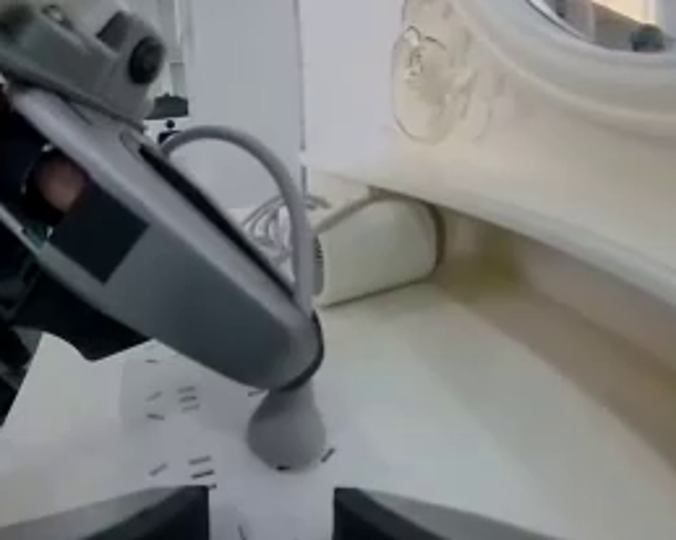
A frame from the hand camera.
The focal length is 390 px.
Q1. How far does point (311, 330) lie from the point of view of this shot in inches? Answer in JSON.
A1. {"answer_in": 4.8}

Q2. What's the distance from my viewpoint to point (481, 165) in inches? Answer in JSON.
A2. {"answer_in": 15.3}

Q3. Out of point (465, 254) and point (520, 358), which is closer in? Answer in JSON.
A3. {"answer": "point (520, 358)"}

